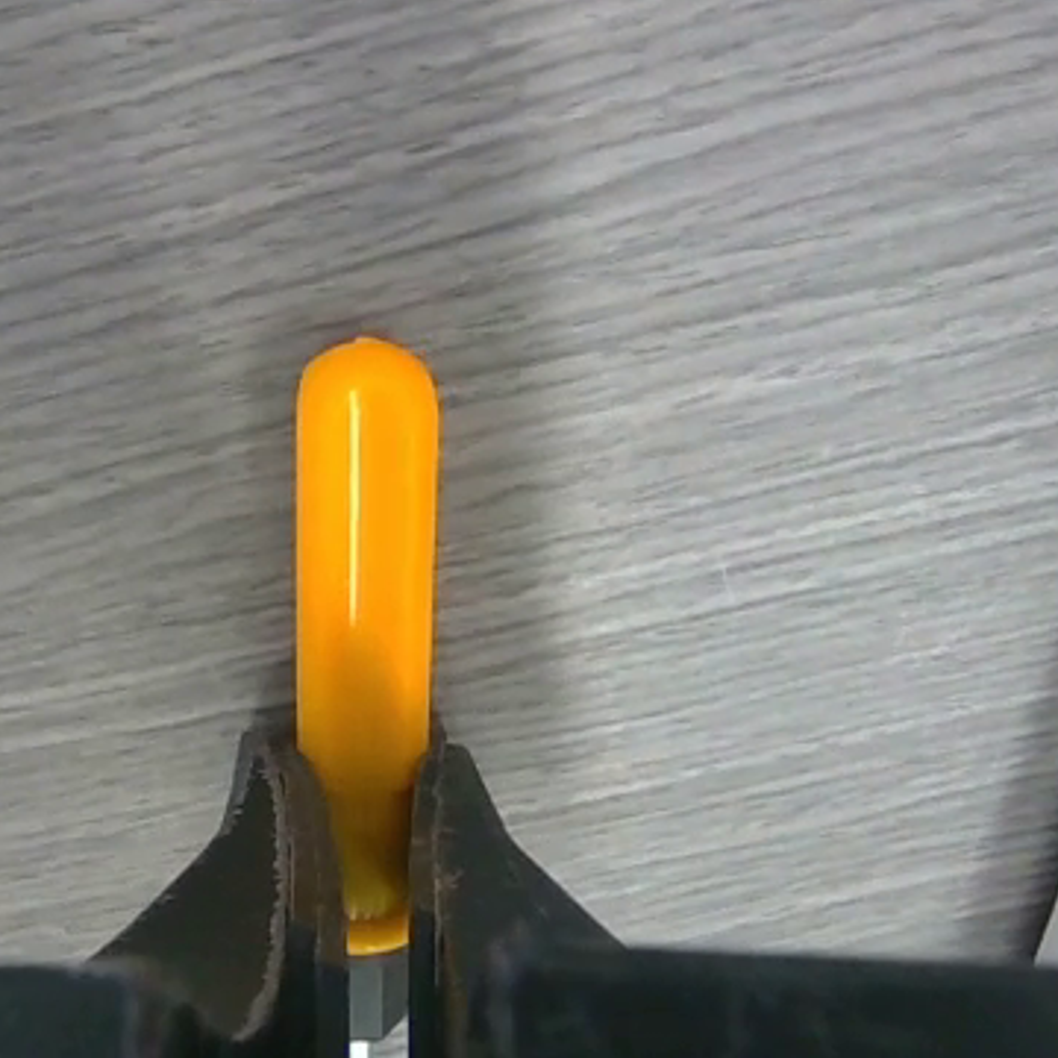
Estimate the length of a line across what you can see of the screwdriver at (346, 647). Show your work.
True size ≈ 1.5 cm
Endpoints: (297, 646), (429, 649)
Size in the image = sqrt((429 - 297)^2 + (649 - 646)^2) = 132 px
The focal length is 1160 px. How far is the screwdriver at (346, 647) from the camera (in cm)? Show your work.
Depth = focal length * true size / size in the image = 1160 * 1.5 / 132 = 13.2 cm
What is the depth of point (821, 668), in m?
0.148
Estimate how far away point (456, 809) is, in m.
0.112
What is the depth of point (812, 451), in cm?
13.7
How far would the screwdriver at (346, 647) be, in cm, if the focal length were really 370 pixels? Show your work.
Depth = focal length * true size / size in the image = 370 * 1.5 / 132 = 4.2 cm
